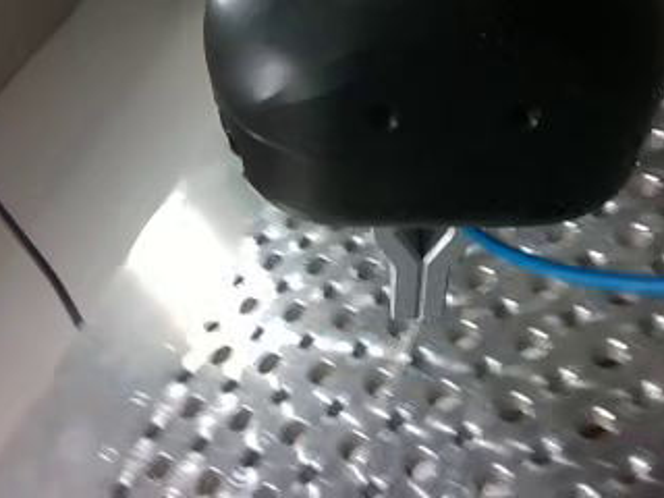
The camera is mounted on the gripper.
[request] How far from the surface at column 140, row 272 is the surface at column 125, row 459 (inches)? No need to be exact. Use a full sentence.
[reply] The distance from the surface at column 125, row 459 to the surface at column 140, row 272 is 3 inches.
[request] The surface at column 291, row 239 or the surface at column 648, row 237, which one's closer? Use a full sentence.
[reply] Between the surface at column 648, row 237 and the surface at column 291, row 239, the lens is nearest to the surface at column 648, row 237.
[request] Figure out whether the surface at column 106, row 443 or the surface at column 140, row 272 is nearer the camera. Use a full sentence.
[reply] Of the two, the surface at column 140, row 272 and the surface at column 106, row 443, the one nearest the camera is the surface at column 106, row 443.
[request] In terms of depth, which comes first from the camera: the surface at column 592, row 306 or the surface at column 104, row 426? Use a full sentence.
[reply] Of the surface at column 592, row 306 and the surface at column 104, row 426, the lower depth value goes to the surface at column 592, row 306.
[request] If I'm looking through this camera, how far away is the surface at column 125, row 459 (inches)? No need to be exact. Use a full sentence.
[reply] The surface at column 125, row 459 is at a depth of 8 inches.
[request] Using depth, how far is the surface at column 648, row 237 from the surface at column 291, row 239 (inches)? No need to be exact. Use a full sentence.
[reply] The Euclidean distance from the surface at column 648, row 237 to the surface at column 291, row 239 measures 5 inches.
